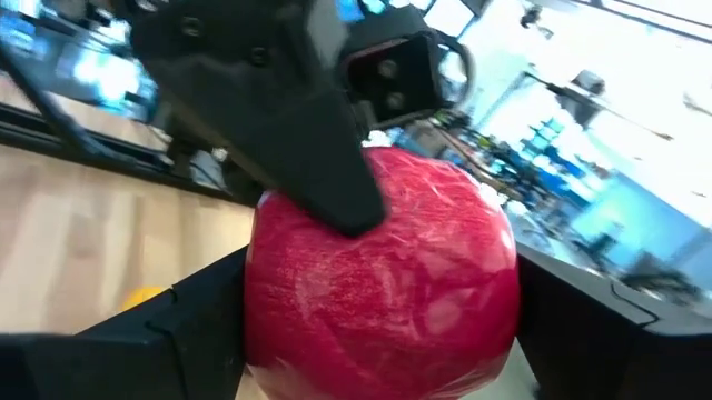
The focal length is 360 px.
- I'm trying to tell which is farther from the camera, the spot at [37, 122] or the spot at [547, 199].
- the spot at [547, 199]
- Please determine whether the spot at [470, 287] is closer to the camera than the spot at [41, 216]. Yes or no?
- yes
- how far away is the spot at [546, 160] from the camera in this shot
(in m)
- 4.25 metres
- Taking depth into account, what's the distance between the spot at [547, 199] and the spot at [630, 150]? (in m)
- 0.97 metres
